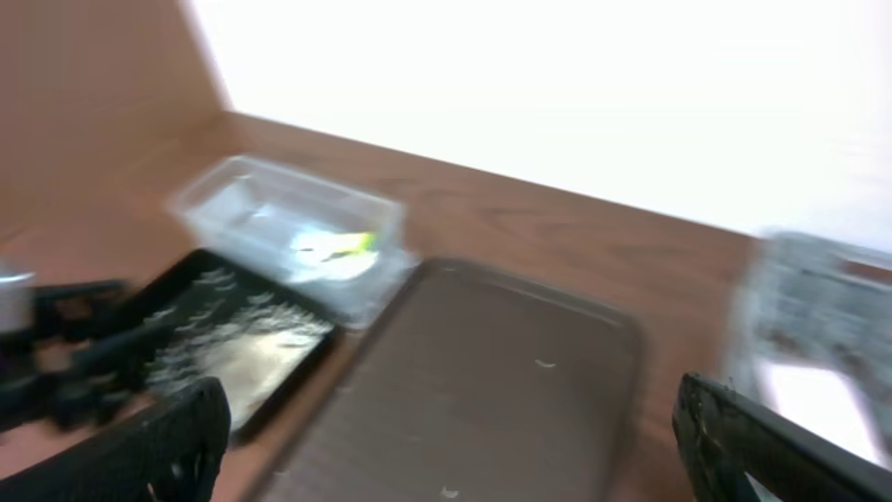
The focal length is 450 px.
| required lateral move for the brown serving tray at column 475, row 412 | right |
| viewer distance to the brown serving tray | 46.7 centimeters |
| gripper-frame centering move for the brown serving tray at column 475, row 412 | 3.3 centimeters right, 27.6 centimeters down |
